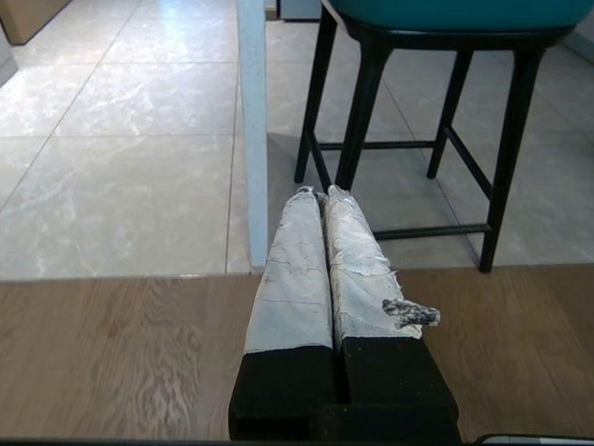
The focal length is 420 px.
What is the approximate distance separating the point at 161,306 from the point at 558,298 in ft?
2.865

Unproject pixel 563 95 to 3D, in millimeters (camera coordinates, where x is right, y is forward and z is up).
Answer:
(1051, 1682, 500)

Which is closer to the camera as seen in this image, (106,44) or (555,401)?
(555,401)

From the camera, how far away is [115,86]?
1.609 metres

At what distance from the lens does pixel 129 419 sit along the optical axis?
2.318 ft

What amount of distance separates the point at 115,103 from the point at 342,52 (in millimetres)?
1026

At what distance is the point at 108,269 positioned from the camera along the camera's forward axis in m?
0.940

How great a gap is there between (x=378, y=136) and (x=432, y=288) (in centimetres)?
63.5

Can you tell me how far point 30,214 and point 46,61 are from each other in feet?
3.408

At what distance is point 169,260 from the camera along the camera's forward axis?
964 millimetres

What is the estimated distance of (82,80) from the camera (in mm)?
1633

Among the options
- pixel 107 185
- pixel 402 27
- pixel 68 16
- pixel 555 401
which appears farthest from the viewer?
pixel 68 16

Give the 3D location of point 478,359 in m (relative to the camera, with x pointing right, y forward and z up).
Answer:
(0.355, 0.826, -0.267)

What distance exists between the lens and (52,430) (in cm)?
68.7

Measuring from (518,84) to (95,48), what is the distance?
1.829 metres

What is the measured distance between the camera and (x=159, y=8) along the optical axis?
2.321 meters

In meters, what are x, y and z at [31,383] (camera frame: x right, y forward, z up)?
(-0.487, 0.740, -0.294)

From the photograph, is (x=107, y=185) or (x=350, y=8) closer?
(x=350, y=8)

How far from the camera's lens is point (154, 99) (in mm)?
1542

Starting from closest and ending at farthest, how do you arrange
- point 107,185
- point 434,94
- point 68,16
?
point 107,185 < point 434,94 < point 68,16

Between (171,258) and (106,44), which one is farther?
(106,44)

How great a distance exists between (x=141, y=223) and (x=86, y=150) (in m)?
0.413

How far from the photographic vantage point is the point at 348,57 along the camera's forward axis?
187.8 centimetres
